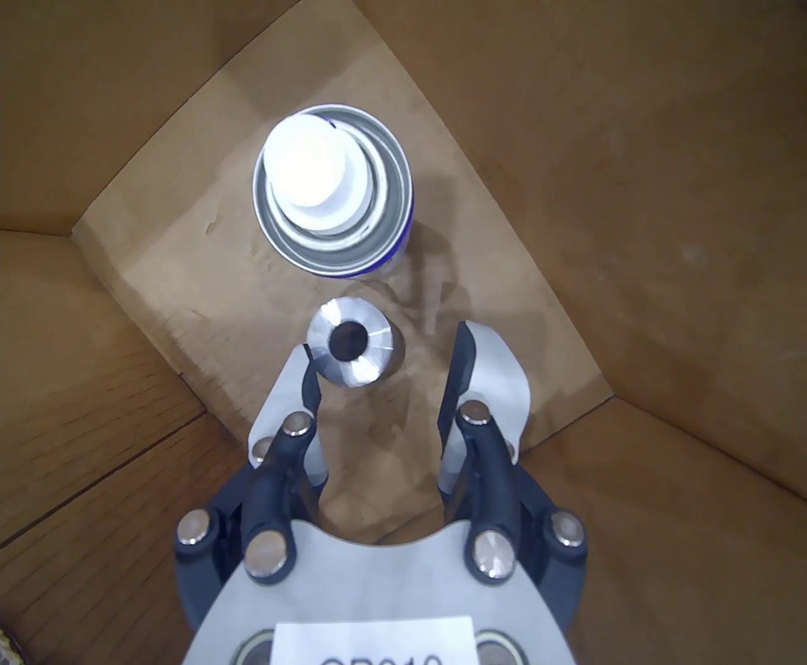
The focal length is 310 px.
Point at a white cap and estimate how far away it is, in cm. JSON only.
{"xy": [315, 193], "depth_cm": 7.8}
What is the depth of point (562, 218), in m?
0.12
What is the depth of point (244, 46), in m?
0.16
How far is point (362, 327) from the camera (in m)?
0.13
